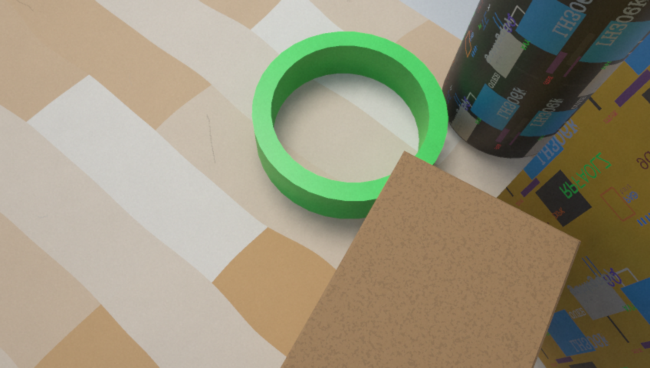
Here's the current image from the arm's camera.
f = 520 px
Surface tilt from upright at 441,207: 90°
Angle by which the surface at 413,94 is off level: 90°
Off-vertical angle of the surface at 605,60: 0°
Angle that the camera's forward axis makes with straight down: 24°
